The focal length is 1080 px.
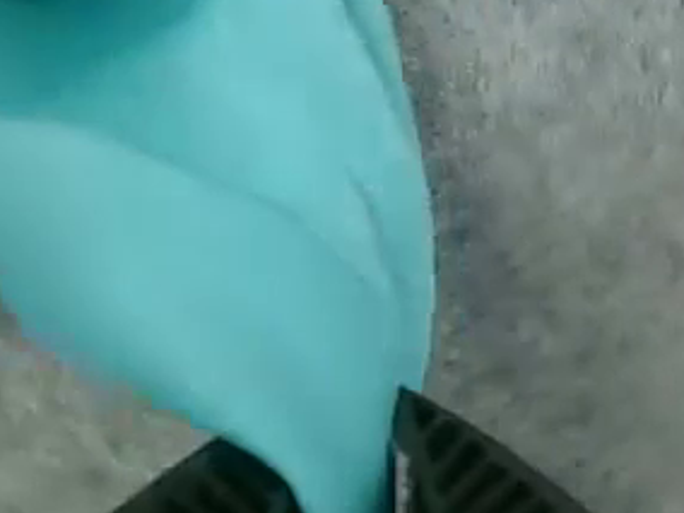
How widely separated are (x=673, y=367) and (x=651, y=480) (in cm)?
3.3

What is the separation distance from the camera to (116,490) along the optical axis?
24.8 cm

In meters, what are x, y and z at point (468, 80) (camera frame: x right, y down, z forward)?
(0.032, -0.045, 0.274)

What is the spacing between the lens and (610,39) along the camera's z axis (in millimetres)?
290

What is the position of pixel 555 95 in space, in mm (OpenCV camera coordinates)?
(57, -43, 284)

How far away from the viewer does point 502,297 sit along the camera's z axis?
0.28m

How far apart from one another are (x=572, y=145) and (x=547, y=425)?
0.248 feet

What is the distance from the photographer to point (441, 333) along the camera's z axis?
0.28 m

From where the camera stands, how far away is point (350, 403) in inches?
5.16

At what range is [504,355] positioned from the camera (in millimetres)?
282

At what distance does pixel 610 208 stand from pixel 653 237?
1.7 centimetres

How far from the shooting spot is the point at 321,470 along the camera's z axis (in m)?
0.12

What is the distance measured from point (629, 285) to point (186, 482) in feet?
0.68

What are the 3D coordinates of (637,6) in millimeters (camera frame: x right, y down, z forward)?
(81, -69, 292)

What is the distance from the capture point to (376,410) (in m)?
0.13

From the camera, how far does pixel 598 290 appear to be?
292mm

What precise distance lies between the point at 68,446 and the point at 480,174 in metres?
0.12

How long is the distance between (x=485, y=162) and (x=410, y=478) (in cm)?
16.7
